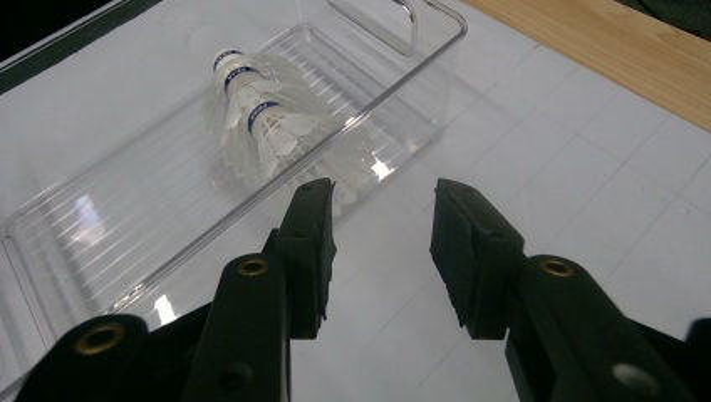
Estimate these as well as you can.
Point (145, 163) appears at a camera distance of 24.4 centimetres.
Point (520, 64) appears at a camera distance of 25.1 centimetres.
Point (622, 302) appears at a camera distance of 17.7 centimetres.
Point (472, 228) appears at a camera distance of 8.1 centimetres.
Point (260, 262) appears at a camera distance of 7.4 centimetres.
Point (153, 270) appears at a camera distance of 21.0 centimetres.
